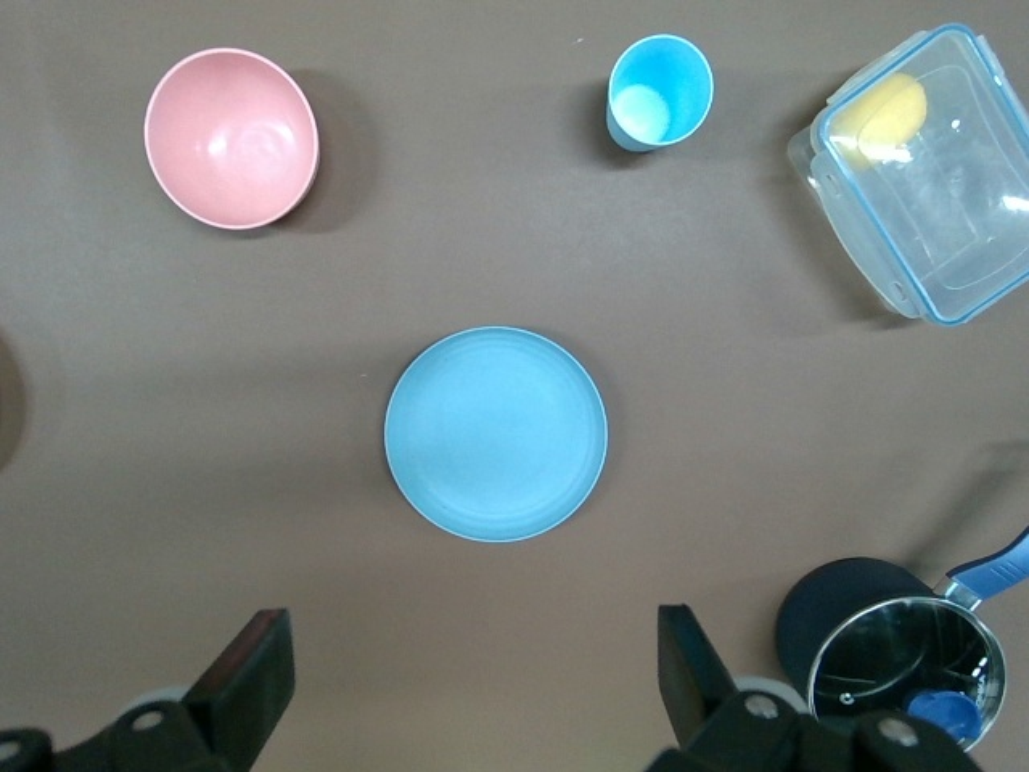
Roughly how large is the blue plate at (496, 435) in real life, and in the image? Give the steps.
True size ≈ 20.6 cm
Edges: (385, 435), (608, 435)
Size in pixels = 608 - 385 = 223 px
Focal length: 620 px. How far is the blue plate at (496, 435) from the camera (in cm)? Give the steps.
Depth = focal length · true size / size in pixels = 620 · 20.6 / 223 = 57.3 cm
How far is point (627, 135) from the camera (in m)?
0.499
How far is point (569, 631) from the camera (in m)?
0.621
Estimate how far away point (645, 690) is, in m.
0.632
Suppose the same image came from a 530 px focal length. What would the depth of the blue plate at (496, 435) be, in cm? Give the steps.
Depth = focal length · true size / size in pixels = 530 · 20.6 / 223 = 49.0 cm
